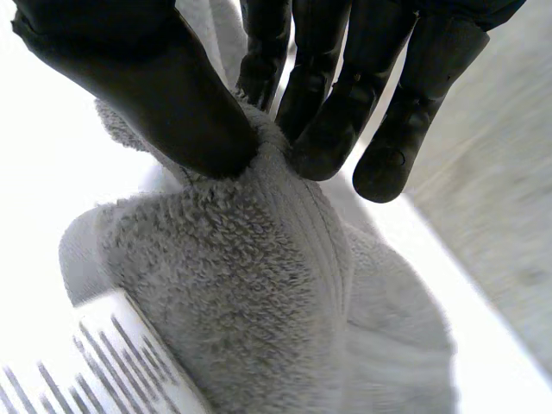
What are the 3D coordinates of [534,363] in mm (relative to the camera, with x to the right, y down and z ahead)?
(344, 210, 444)

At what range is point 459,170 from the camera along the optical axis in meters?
0.56

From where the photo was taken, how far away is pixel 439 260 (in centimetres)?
50.9

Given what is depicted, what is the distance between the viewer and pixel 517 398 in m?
0.36

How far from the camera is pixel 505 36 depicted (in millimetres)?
522

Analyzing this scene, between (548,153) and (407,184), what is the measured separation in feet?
0.69

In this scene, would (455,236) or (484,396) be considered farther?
(455,236)

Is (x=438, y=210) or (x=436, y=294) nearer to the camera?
(x=436, y=294)

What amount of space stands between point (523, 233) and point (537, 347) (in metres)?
0.15

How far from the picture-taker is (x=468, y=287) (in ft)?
1.64

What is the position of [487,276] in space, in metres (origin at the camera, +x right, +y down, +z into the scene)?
(0.321, 0.108, 0.504)

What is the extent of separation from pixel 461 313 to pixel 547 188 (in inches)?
8.30

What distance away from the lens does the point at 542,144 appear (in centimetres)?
46.9

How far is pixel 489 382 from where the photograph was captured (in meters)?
0.35

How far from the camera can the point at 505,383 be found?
0.37 meters

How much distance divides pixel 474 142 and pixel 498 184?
0.08 m
